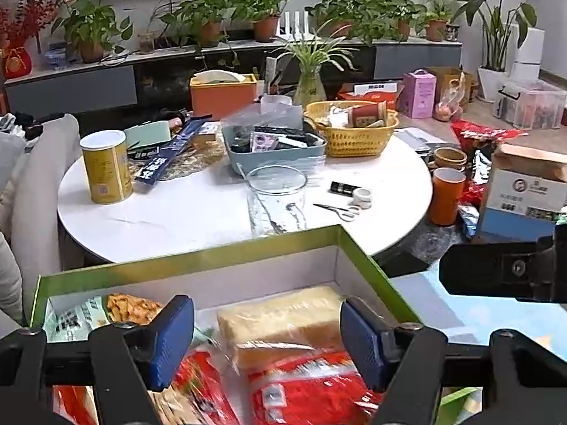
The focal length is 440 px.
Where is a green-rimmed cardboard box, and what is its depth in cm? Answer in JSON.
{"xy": [205, 260], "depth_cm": 36.9}
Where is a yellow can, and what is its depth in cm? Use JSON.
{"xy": [105, 175], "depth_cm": 74.3}
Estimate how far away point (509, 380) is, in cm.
6.9
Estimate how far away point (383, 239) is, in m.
0.657
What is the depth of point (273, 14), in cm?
219.3
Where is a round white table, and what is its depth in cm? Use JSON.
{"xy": [205, 210], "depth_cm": 74.4}
